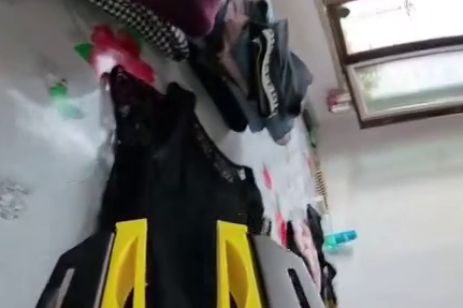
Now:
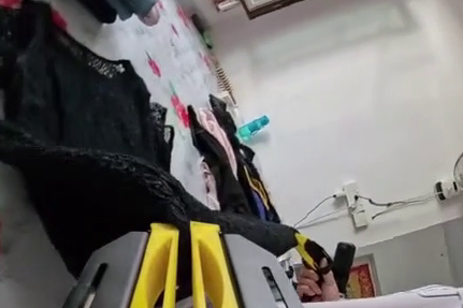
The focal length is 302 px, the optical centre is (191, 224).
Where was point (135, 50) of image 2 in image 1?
[256, 158]
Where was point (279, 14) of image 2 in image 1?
[390, 129]
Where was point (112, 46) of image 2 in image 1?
[236, 151]
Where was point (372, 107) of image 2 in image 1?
[461, 244]
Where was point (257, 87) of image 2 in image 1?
[352, 199]
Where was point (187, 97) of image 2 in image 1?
[289, 208]
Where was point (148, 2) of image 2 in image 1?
[285, 126]
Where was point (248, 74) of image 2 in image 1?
[346, 184]
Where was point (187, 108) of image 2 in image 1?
[287, 224]
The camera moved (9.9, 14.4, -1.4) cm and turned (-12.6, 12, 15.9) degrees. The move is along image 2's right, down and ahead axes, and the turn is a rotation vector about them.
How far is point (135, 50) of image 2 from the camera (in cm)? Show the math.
In image 1: (256, 158)
Lens distortion: too large to triangulate
Depth by eye ≈ 83.4 cm
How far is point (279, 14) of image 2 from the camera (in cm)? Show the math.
In image 1: (390, 129)
Lens distortion: too large to triangulate
Depth by eye ≈ 210.3 cm
